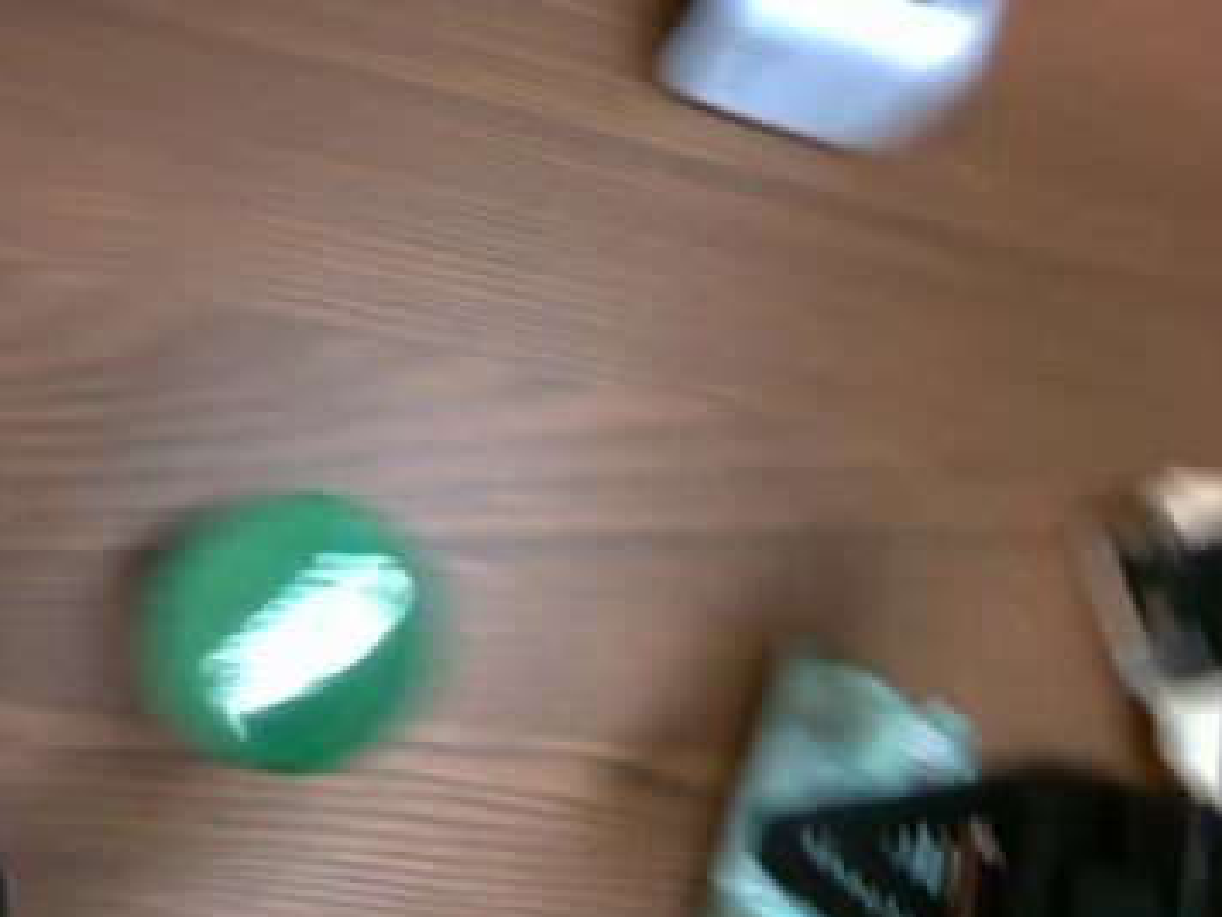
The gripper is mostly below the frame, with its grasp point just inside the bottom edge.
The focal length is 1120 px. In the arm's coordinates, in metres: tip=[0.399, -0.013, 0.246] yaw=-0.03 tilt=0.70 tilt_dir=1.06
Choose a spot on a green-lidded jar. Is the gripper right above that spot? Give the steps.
Green-lidded jar: pixel (286, 599)
Spot straight below the gripper: (272, 736)
Error right in the picture: about 0.002 m
Error up in the picture: about 0.031 m
Picture right, in the arm's axes = (cos(yaw), sin(yaw)) = (cos(-0.03), sin(-0.03)) = (1.000, -0.030)
Picture up, in the arm's axes = (-sin(yaw), cos(yaw)) = (0.030, 1.000)
Move = error right * picture right + error up * picture up = 0.002 * (1.000, -0.030) + 0.031 * (0.030, 1.000) = (0.003, 0.031) m
Goal = tip + move = (0.399, -0.013) + (0.003, 0.031) = (0.402, 0.018) m
Length of the move = sqrt(0.003^2 + 0.031^2) = 0.031 m
Lined up (within 0.02 m)? 0.031 >= 0.02, so no
